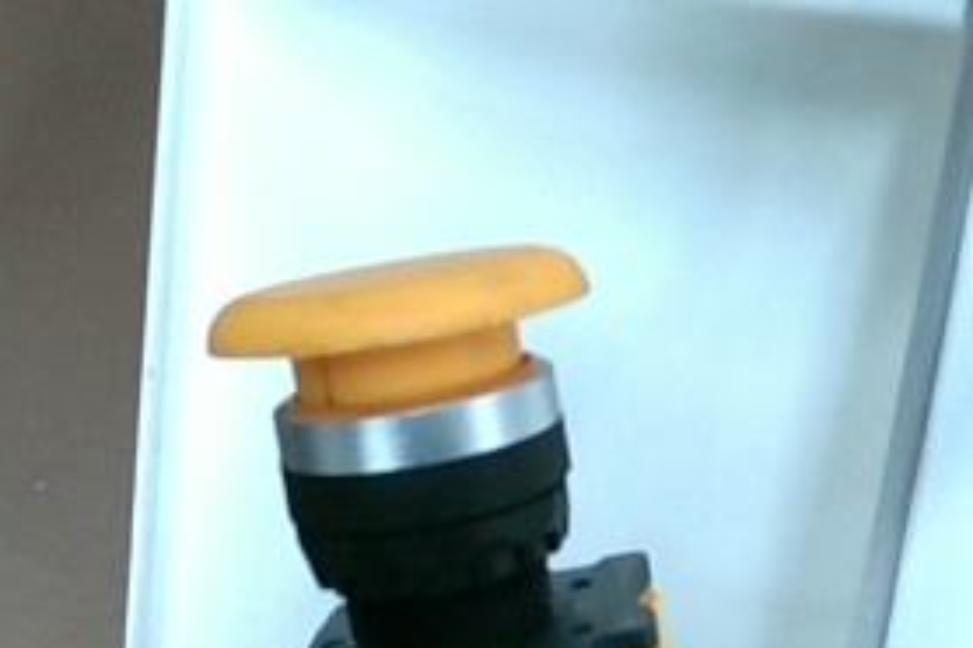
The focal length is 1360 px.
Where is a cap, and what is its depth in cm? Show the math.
Position in the image: (404, 309)
Edges: (391, 265), (413, 407)
Apparent size = sqrt((413 - 391)**2 + (407 - 265)**2) = 144 px
True size ~ 1.4 cm
Depth = focal length * true size / apparent size = 1360 * 1.4 / 144 = 13.2 cm
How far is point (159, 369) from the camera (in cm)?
25.4
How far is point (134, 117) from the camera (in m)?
0.462
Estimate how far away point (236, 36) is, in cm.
24.3
